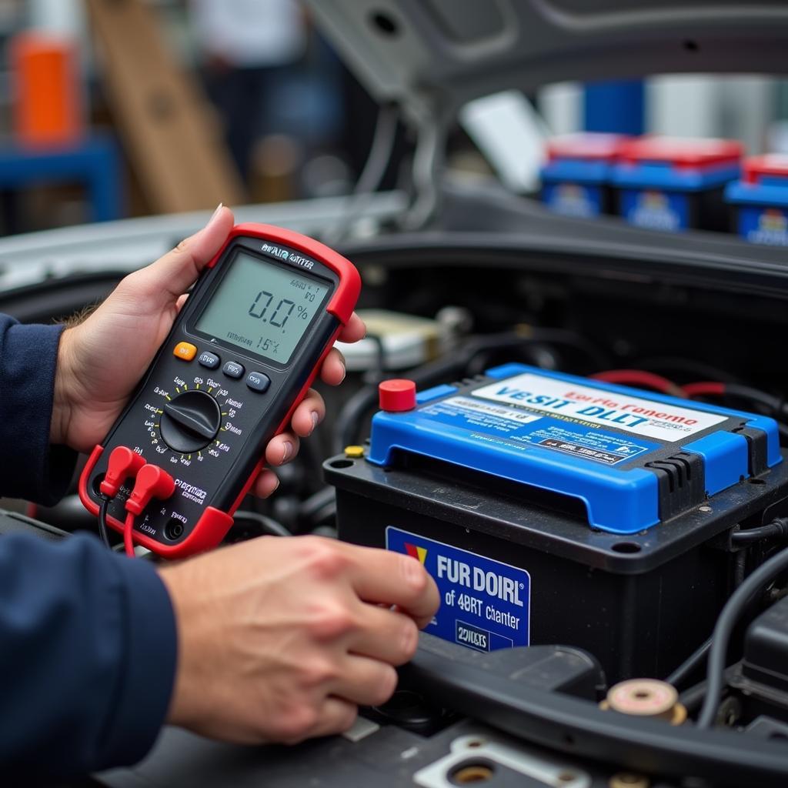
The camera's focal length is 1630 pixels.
Q: Okay, the red battery cap at pixel (682, 151) versus the point at (689, 492): which one's closer to the camera?
A: point at (689, 492)
Q: Please tell me whether the point at (699, 48) or the point at (215, 420) is farther from the camera.
A: point at (699, 48)
Q: Compute the depth of the red and blue box at pixel (676, 182) in camera coordinates. [feet] Leave out the unit.
A: 8.5
Q: If you stretched a string from the red battery cap at pixel (682, 151) straight to the red and blue box at pixel (676, 182), how long would it be? [feet] Leave out the unit.
A: 0.3
